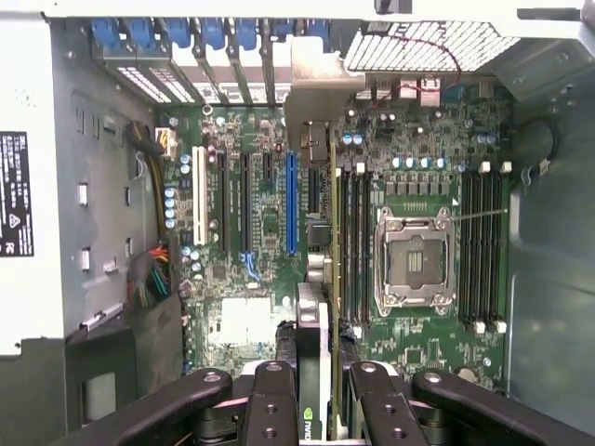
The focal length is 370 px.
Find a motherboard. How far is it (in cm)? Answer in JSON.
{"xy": [422, 172], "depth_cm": 33.9}
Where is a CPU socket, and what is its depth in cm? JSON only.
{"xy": [414, 250], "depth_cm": 34.1}
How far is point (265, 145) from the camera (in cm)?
33.3
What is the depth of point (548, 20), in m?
0.202
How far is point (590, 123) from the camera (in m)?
0.253
